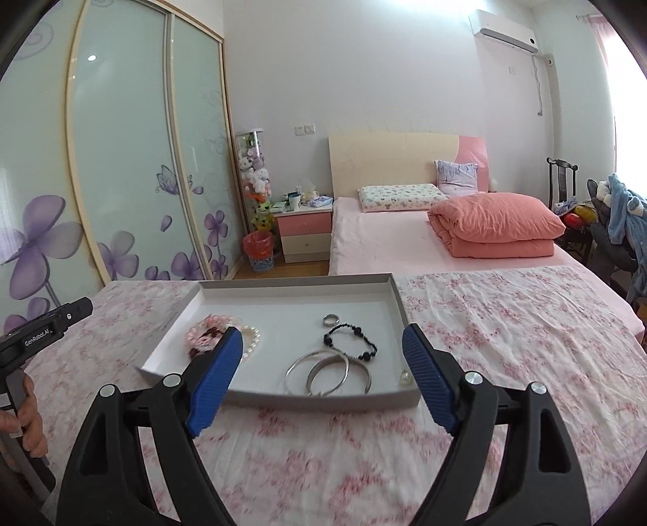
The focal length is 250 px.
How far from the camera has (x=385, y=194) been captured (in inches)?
71.49

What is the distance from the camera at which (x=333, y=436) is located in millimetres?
188

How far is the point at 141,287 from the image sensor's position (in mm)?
486

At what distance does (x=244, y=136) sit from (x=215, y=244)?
0.981 meters

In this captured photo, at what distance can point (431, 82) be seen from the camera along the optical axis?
5.478ft

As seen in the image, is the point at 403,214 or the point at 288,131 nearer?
the point at 403,214

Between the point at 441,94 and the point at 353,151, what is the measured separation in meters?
1.049

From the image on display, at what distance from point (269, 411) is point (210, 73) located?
2.384 meters

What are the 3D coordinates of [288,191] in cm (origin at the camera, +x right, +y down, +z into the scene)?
(-31.9, -66.2, 224.1)

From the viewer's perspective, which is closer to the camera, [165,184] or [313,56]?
[165,184]

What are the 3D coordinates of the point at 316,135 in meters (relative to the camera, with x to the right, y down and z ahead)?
(-0.057, -1.120, 2.009)

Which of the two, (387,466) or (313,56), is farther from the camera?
(313,56)

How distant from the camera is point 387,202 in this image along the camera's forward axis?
171.3cm

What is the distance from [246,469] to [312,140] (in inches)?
89.00

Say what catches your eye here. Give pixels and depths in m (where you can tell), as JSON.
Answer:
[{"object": "silver cuff", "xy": [366, 376], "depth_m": 0.245}, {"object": "nightstand", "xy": [303, 231], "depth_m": 2.034}, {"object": "pink bed", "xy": [404, 239], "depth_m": 1.308}, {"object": "ring", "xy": [330, 321]}, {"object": "thin silver bangle", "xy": [297, 370]}, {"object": "folded orange quilt", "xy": [493, 225], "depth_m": 0.944}]

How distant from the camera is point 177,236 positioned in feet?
4.533

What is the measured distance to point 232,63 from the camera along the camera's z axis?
5.581ft

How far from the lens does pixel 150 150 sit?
3.499 ft
